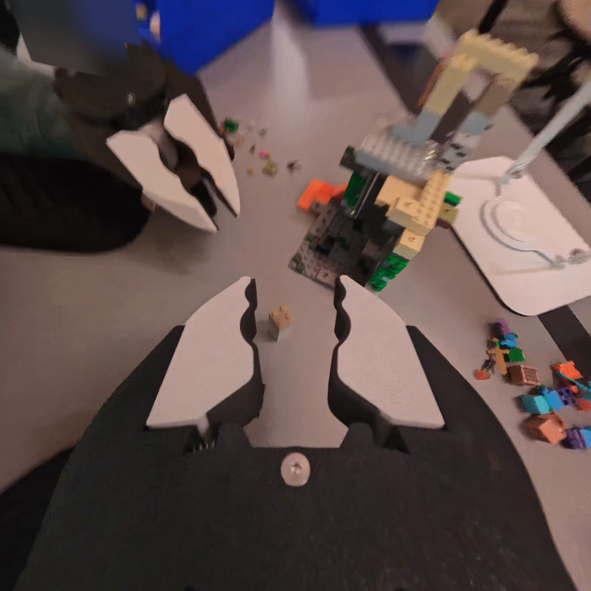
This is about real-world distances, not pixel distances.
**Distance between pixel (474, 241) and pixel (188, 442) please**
The actual distance between pixel (474, 241) and pixel (188, 442) is close to 0.364 metres.

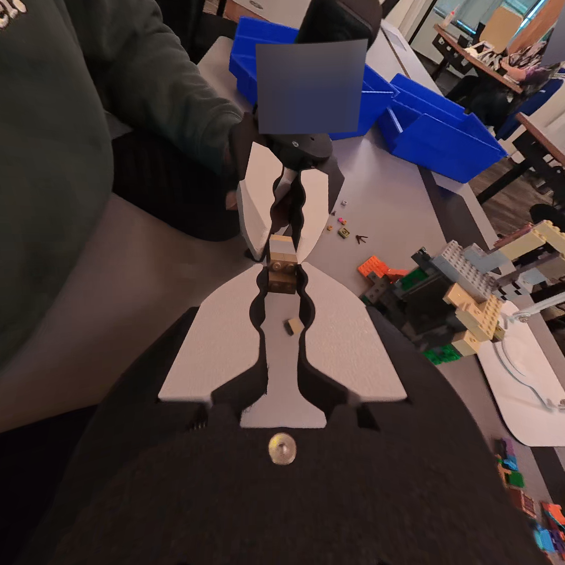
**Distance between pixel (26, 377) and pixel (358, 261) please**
The actual distance between pixel (26, 377) and pixel (358, 261) is close to 0.361 metres.

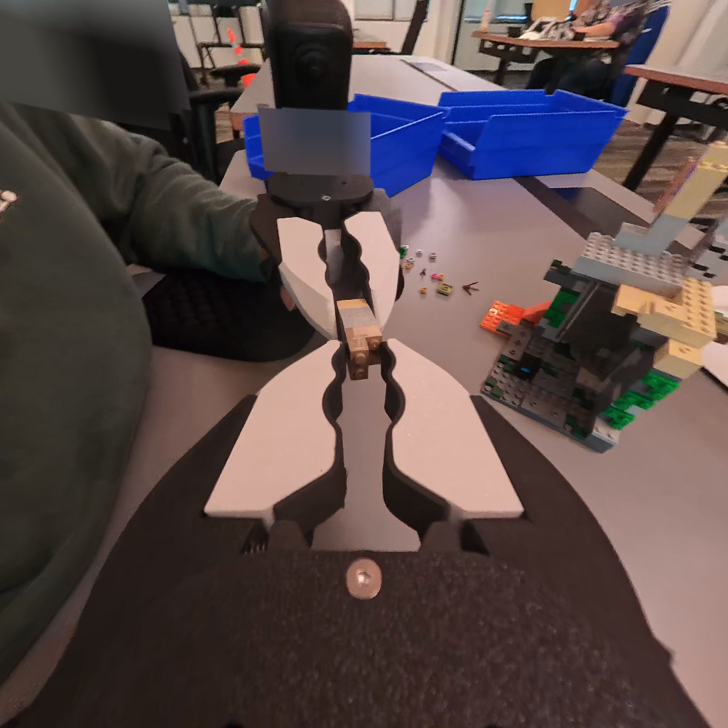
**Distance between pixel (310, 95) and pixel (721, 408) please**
The actual distance between pixel (310, 95) and pixel (721, 408) is close to 0.393 metres.

